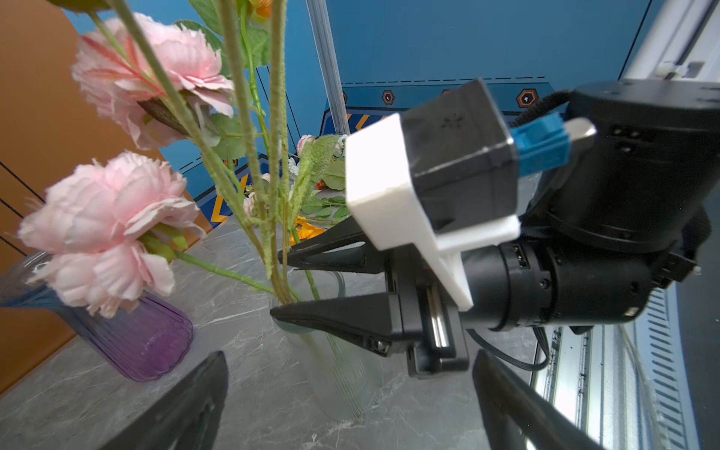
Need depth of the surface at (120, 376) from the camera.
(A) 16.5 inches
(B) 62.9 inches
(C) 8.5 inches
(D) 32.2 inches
(A)

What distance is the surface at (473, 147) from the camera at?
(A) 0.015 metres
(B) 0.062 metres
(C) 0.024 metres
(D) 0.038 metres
(B)

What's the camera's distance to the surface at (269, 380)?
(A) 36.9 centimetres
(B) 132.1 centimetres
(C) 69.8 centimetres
(A)

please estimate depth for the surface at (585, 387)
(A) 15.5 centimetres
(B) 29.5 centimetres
(B)

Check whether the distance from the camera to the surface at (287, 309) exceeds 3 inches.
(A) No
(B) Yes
(B)

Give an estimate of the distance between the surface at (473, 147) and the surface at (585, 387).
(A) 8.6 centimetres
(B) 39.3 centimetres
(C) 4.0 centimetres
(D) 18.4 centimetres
(B)

